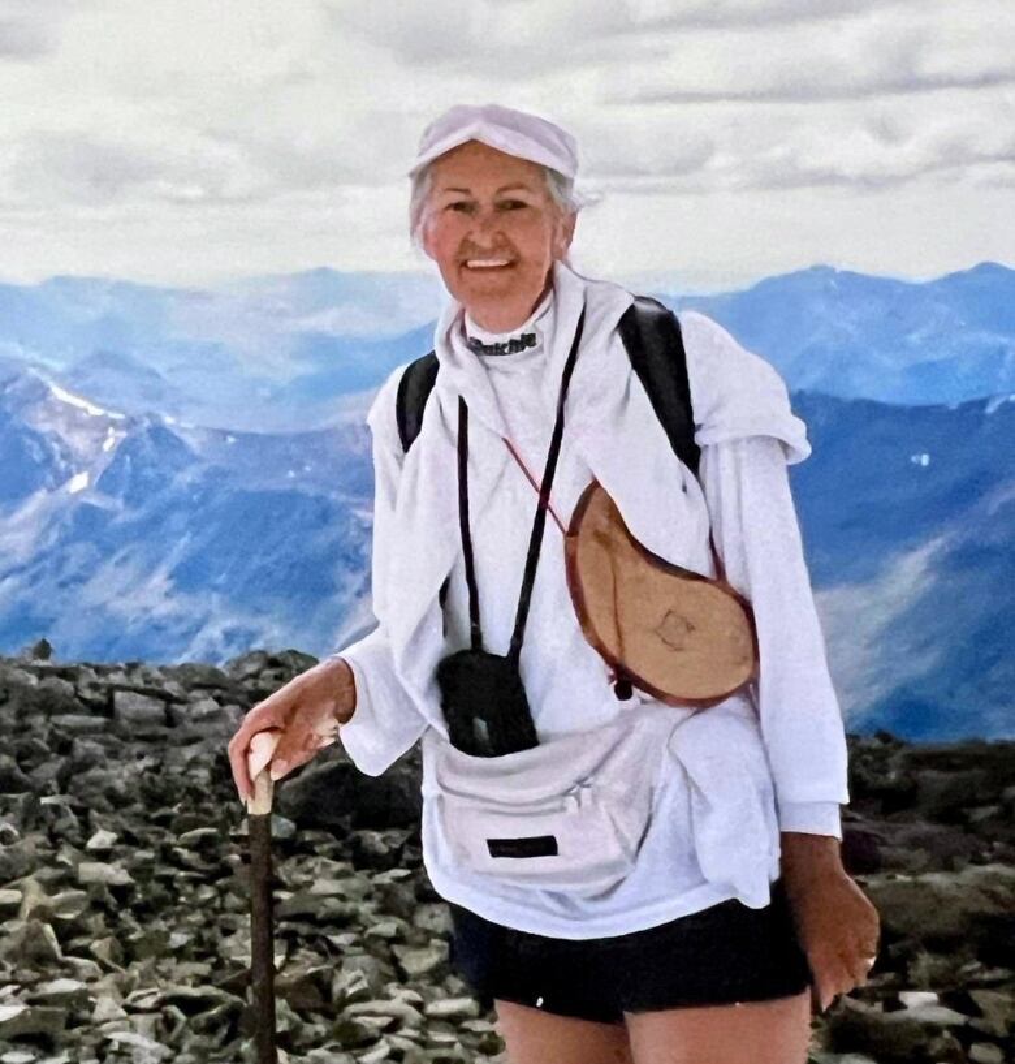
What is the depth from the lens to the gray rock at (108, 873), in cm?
453.5
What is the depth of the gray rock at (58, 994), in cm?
381.2
